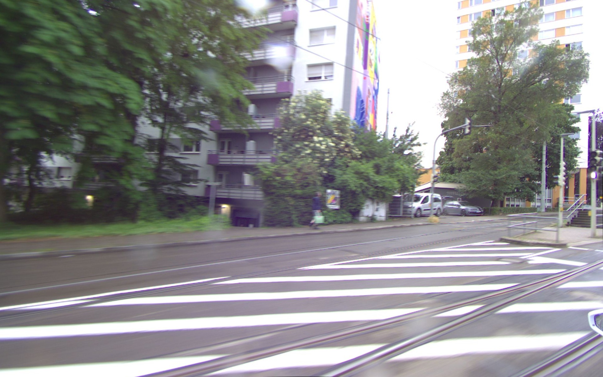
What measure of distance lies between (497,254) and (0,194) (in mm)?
18036

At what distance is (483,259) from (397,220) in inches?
412

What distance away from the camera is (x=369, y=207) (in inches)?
752

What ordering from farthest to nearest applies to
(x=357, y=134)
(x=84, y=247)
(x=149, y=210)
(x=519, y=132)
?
(x=519, y=132), (x=357, y=134), (x=149, y=210), (x=84, y=247)

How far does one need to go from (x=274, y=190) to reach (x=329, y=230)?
333 cm

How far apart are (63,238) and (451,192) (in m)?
33.5

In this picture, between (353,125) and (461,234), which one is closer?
(461,234)

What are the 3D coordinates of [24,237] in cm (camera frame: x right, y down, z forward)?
(-879, 142, 975)

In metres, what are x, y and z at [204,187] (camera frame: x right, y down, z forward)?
(-8.29, -0.24, 25.79)

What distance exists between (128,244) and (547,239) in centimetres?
1334

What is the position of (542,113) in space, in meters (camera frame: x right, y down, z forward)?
(23.24, -7.21, 30.15)

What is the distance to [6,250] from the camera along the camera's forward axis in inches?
314

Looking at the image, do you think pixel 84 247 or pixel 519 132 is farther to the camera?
pixel 519 132

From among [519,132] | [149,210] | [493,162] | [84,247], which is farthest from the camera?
[519,132]

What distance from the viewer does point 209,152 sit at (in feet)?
84.9

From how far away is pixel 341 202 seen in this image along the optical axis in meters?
18.1

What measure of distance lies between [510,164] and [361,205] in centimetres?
1948

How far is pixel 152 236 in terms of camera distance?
10.7m

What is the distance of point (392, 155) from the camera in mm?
20143

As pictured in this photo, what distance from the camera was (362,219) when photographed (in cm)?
1839

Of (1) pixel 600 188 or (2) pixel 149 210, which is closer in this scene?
(2) pixel 149 210

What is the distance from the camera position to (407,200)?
2158 cm

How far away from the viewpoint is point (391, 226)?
15.7 m
